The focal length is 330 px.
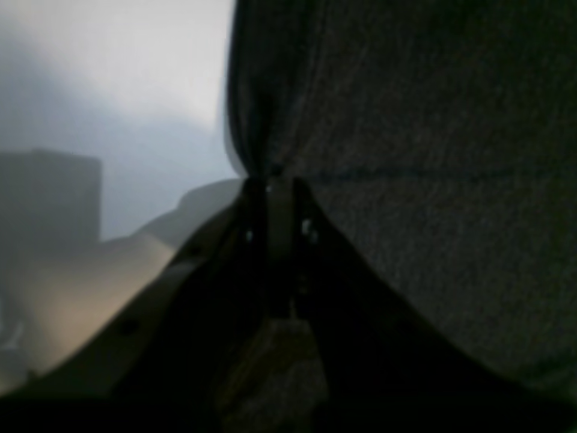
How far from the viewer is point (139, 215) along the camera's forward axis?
10.5 cm

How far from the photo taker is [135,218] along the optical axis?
0.105 m

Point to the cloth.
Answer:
(451, 181)

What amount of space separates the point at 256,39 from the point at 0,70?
2.97 inches

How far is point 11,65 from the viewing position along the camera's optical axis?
9.0 cm

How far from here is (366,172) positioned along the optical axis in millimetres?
124

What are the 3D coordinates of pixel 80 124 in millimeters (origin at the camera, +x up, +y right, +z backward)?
(28, -64, -96)

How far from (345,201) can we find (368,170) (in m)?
0.014

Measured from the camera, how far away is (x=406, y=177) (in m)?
0.127

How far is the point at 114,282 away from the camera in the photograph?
10.7 cm

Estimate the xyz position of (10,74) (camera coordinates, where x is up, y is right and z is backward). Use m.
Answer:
(0.041, -0.081, -0.090)

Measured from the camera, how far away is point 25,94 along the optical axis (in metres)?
0.092

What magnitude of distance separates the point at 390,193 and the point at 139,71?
9.6 cm

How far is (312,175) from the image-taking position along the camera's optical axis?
0.119 metres
